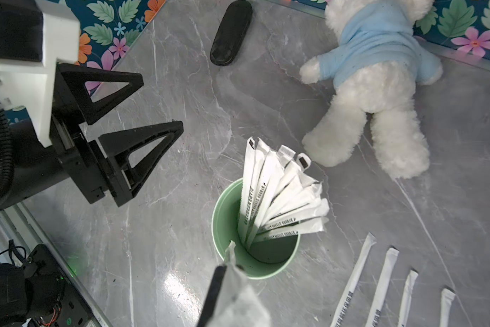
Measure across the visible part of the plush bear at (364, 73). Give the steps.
Real span: about 21.0 cm
Edges: (303, 65), (430, 83)
Span in the image = sqrt((430 - 303)^2 + (83 - 65)^2) = 128 px
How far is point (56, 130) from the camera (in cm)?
18.1
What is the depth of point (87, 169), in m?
0.185
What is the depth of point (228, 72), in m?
0.536
